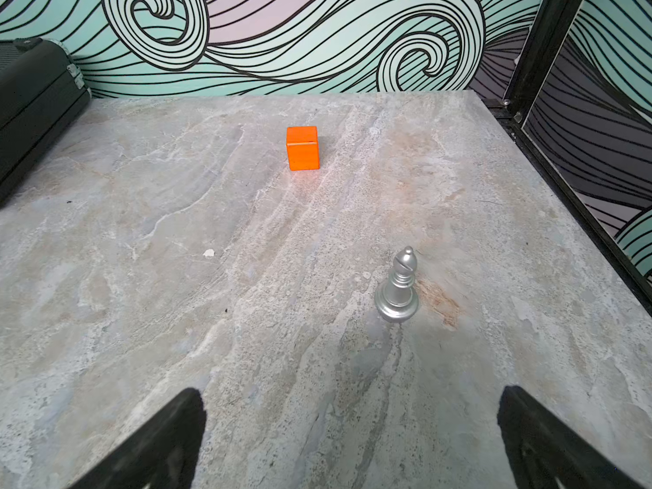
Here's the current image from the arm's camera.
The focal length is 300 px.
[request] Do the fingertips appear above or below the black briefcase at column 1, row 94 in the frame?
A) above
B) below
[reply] B
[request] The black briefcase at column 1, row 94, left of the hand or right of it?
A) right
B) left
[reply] B
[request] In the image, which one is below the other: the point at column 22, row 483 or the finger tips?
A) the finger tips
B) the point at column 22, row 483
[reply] B
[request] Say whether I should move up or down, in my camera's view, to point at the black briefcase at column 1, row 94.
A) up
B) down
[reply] A
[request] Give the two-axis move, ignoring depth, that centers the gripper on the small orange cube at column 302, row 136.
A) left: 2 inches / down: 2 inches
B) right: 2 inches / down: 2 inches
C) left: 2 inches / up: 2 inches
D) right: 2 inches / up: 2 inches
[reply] C
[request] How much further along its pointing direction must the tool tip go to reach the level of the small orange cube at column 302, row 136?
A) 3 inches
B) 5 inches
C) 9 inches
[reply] C
